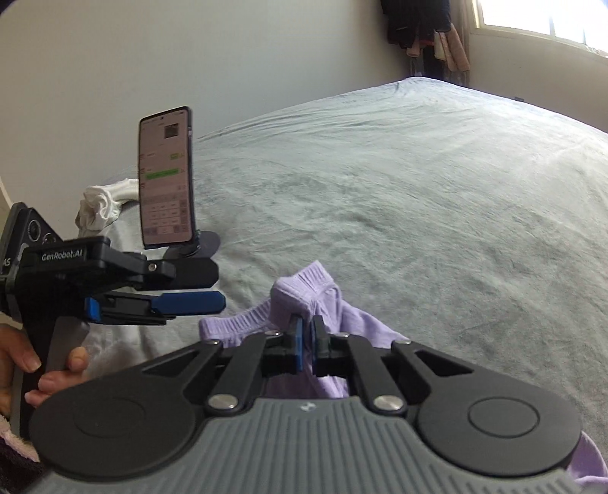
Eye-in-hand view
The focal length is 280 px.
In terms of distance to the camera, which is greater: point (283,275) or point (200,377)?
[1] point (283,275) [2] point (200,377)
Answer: 1
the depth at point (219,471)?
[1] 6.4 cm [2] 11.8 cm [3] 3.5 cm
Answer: 3
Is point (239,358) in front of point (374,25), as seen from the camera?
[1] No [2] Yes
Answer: 2
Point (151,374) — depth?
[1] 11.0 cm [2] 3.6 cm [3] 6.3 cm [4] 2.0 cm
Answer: 3
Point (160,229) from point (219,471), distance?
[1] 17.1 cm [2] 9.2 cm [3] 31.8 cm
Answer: 3
